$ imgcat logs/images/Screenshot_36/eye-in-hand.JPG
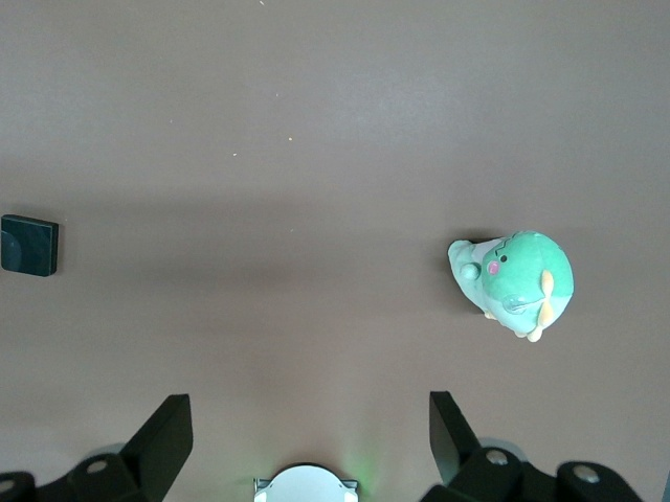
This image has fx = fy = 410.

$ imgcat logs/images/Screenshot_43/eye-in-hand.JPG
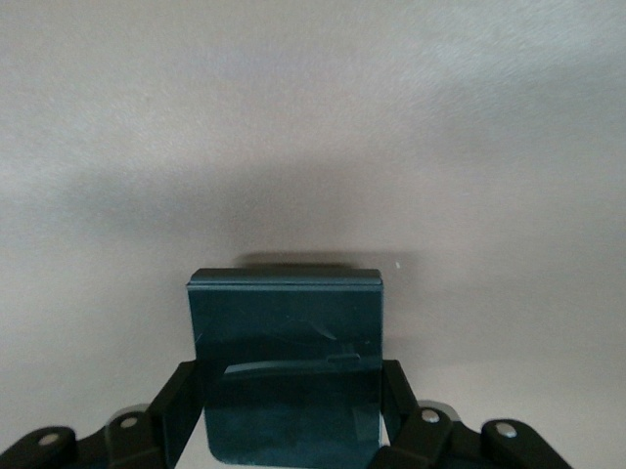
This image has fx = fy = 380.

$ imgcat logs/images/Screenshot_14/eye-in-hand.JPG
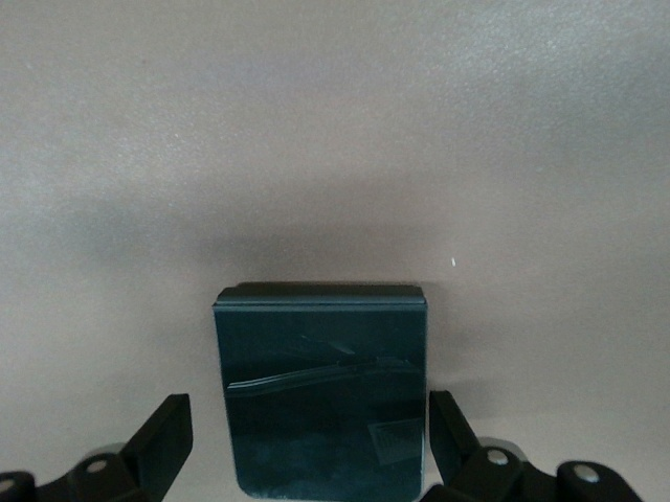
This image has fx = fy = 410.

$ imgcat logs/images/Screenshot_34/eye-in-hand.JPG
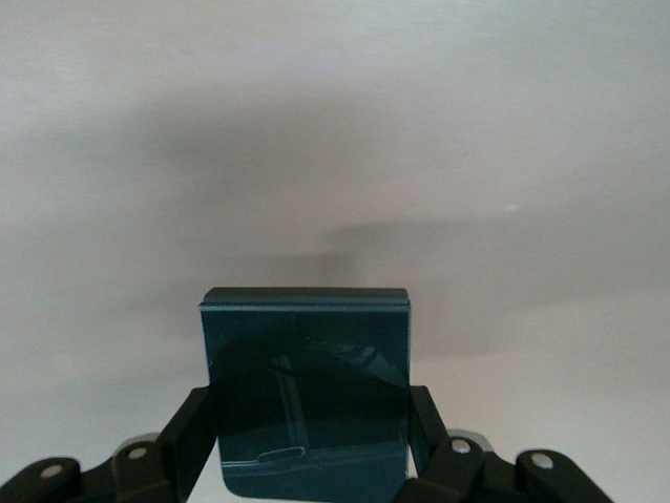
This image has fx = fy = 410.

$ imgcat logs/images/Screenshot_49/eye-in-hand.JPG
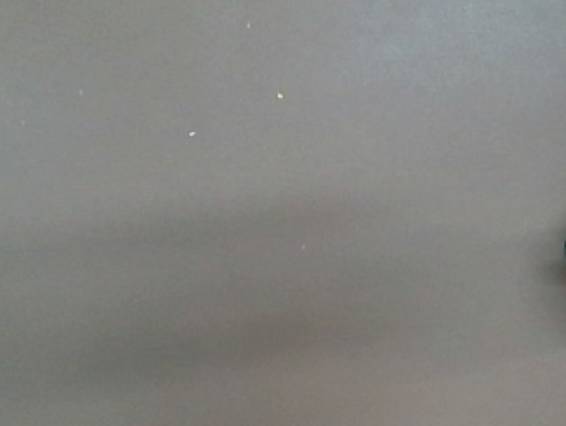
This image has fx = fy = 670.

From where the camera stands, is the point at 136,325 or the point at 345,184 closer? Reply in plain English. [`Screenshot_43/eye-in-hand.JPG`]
Of the point at 136,325 and the point at 345,184, the lower depth value goes to the point at 345,184.
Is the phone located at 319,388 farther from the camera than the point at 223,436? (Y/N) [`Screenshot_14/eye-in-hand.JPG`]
N.
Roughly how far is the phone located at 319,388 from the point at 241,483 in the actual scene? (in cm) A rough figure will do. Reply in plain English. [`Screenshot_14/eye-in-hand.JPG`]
distance from the phone located at 319,388 to the point at 241,483 is roughly 5cm
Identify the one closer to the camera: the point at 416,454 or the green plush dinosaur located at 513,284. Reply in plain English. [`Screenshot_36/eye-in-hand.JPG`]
Weighing the point at 416,454 against the green plush dinosaur located at 513,284 for camera distance, the nearer is the green plush dinosaur located at 513,284.
